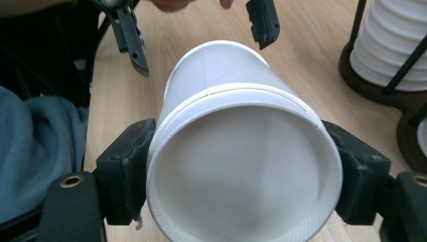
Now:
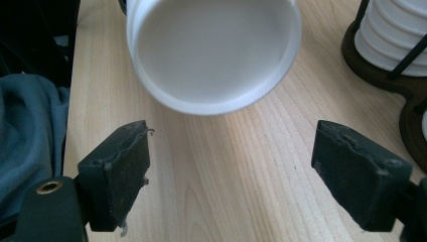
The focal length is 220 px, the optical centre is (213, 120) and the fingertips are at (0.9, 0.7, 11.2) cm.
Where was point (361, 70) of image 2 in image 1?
[357, 86]
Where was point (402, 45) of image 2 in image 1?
[392, 63]
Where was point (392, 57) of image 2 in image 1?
[384, 74]
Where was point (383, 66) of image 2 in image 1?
[377, 82]
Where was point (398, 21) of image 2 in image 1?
[386, 43]
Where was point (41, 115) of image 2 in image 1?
[64, 133]
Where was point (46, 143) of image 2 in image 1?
[69, 159]
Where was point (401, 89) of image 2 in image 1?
[396, 103]
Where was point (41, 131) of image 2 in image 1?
[64, 148]
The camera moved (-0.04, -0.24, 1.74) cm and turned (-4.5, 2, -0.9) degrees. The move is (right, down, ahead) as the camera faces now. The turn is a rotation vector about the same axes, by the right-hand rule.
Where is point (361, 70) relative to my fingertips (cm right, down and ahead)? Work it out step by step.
Match in image 1: (357, 86)
Lens distortion: small
Corrected for the turn = (357, 86) rotated by (4.5, -2, 0.9) degrees = (349, 71)
Parallax in x = 349 - 361 = -12 px
Pixels from centre = 349 - 213 = 136 px
Depth = (focal length × move right - pixels from centre × move ahead) / parallax = (220 × (-0.04) - 136 × 1.74) / (-12) = (-8.8 - 236.64) / (-12) = -245.44 / (-12) = 20.5 cm
Right of the camera ≈ 14.0 cm
Down from the camera ≈ -4.8 cm
From the fingertips = (right, down, depth) - fingertips = (14.0, -4.8, 20.5) - (0.9, 0.7, 11.2) = (13.1, -5.5, 9.3) cm
Between the fingers? no
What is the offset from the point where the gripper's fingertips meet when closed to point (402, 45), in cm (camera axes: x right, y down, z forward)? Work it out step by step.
Match in image 1: (392, 63)
Lens distortion: small
Corrected for the turn = (392, 63) rotated by (4.5, -2, 0.9) degrees = (384, 49)
Parallax in x = 384 - 402 = -18 px
Pixels from centre = 384 - 213 = 171 px
Depth = (focal length × move right - pixels from centre × move ahead) / parallax = (220 × (-0.04) - 171 × 1.74) / (-18) = (-8.8 - 297.54) / (-18) = -306.34 / (-18) = 17.0 cm
Right of the camera ≈ 14.8 cm
Down from the camera ≈ -5.9 cm
From the fingertips = (right, down, depth) - fingertips = (14.8, -5.9, 17.0) - (0.9, 0.7, 11.2) = (13.9, -6.6, 5.8) cm
Between the fingers? no
